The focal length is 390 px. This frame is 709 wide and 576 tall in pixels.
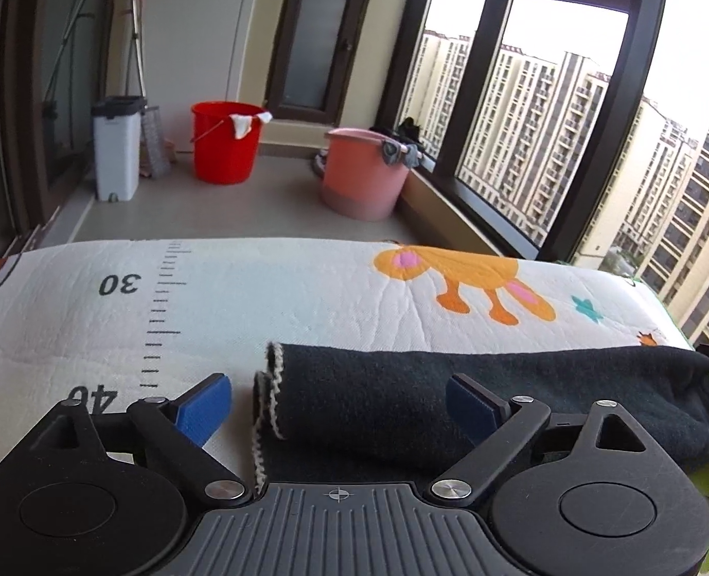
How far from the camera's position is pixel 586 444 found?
70mm

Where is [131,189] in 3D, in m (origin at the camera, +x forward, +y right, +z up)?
(1.325, -0.892, 0.396)

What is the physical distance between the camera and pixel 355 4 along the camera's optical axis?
5.297ft

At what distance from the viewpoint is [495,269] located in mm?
393

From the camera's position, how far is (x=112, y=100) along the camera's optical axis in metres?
1.138

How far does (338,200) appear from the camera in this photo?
160.6 centimetres

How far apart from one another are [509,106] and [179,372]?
4.797 ft

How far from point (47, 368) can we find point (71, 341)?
0.025m

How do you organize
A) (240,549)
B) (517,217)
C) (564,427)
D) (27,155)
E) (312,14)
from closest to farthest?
(240,549), (564,427), (27,155), (517,217), (312,14)

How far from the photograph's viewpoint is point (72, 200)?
1.183 meters

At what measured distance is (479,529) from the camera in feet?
0.167

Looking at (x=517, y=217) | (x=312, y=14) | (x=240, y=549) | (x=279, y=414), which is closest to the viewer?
(x=240, y=549)

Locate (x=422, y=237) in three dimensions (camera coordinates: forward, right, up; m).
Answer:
(1.565, 0.281, 0.206)

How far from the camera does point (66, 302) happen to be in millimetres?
222

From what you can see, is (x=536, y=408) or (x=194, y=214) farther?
(x=194, y=214)

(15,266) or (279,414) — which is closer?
(279,414)

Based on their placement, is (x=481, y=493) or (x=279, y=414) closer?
(x=481, y=493)

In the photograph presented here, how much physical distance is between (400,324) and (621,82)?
100.6 cm

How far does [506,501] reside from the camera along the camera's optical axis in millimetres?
57

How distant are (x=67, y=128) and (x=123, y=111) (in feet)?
1.969

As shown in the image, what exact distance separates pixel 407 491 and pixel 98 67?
2067mm

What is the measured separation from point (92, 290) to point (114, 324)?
0.048 meters

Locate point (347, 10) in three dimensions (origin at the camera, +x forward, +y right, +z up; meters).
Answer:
(1.630, -0.021, 1.446)
